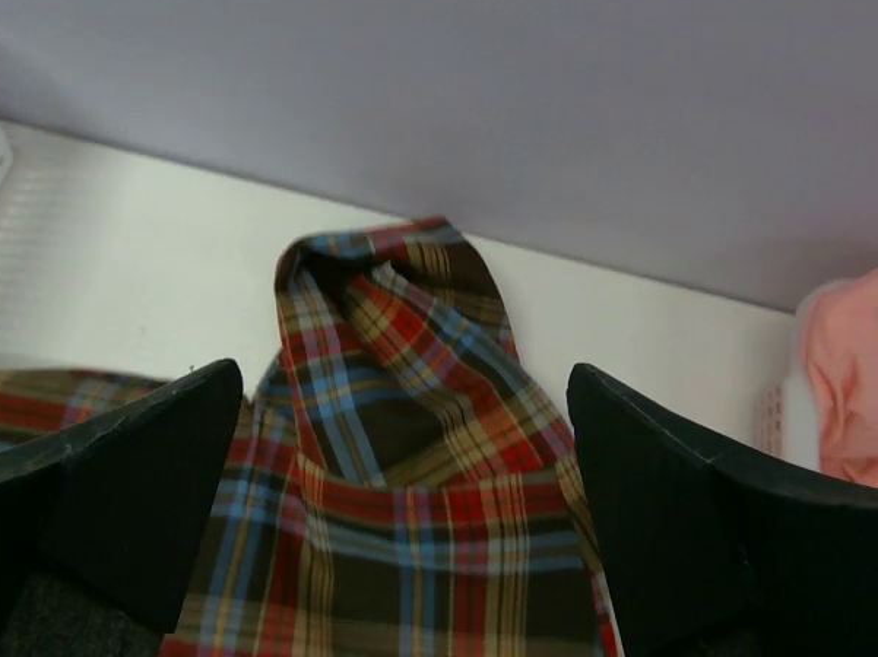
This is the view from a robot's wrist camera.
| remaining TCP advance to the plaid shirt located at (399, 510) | 4cm. |
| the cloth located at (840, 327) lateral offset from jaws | 21cm to the right. |
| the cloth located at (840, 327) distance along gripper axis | 9cm. |
